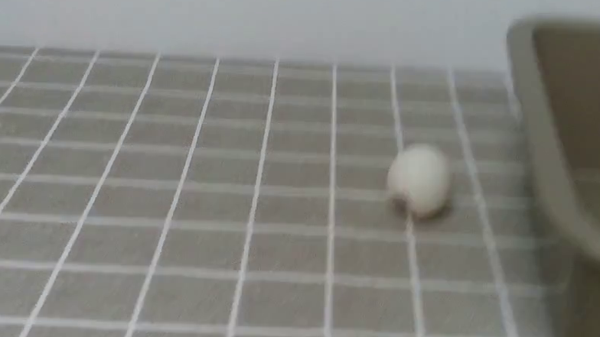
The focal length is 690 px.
foreground pick, the ball vs the box: The box
the ball est. width: 4.0 centimeters
